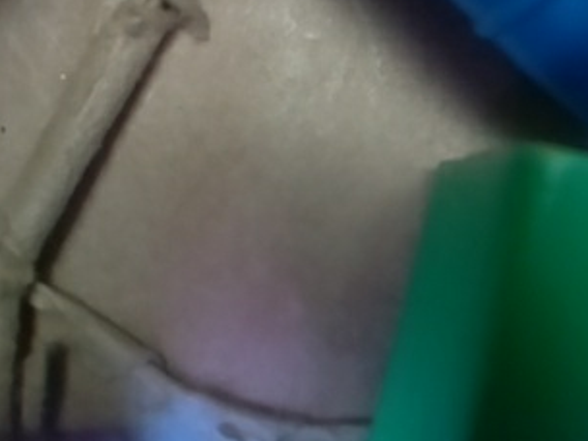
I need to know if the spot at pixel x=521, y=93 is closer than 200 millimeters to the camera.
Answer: Yes.
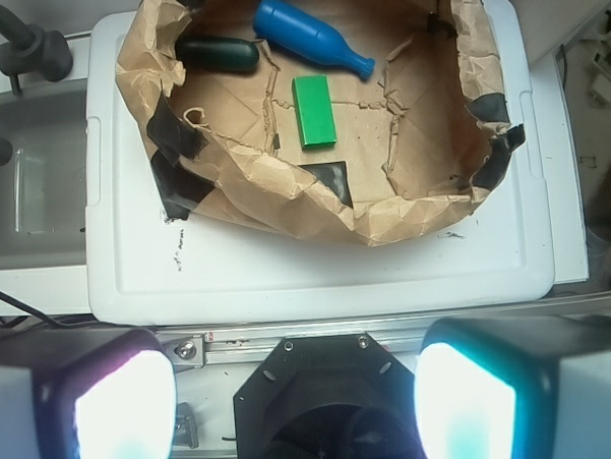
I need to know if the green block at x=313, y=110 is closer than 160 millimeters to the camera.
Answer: No.
